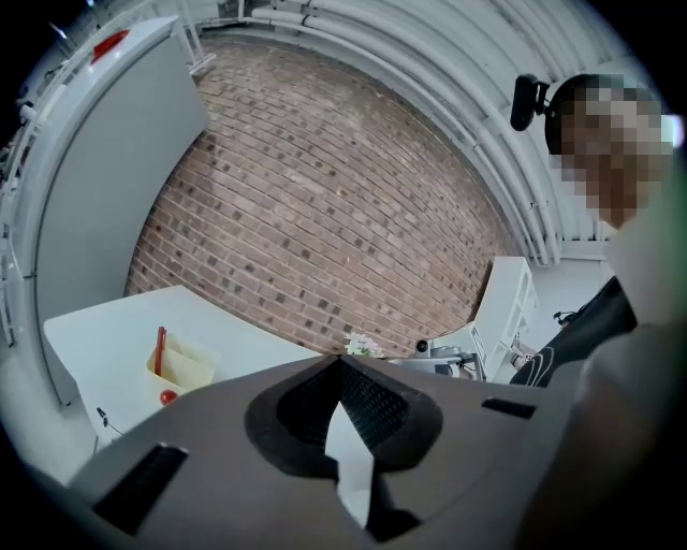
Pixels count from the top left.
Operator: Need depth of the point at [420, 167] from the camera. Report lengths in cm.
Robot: 87.0
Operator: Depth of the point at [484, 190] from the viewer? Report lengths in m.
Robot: 1.097
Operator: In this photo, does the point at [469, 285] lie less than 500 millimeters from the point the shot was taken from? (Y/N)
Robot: N
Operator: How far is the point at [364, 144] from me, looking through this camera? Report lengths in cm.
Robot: 75.7
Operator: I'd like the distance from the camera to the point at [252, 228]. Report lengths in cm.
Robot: 64.9
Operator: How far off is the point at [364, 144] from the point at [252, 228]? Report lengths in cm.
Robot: 74.4
